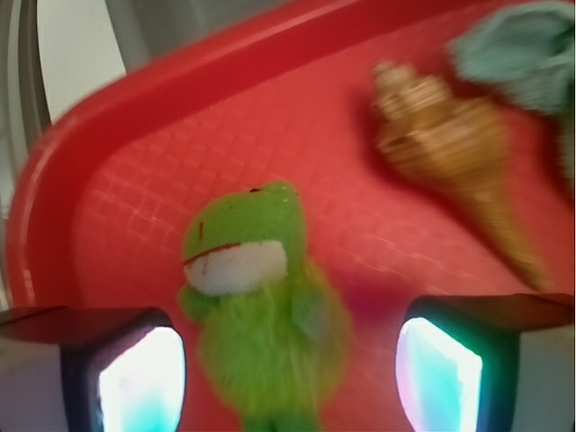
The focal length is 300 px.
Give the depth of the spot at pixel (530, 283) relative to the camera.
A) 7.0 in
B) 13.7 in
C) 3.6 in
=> C)
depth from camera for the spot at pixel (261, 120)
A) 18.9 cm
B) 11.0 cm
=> B)
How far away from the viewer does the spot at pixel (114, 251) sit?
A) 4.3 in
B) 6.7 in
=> A)
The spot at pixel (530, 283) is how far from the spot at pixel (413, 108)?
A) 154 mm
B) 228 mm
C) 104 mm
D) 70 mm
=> D)
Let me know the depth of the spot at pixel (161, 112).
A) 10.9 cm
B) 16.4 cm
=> A)
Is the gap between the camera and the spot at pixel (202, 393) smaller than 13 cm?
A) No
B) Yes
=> B)
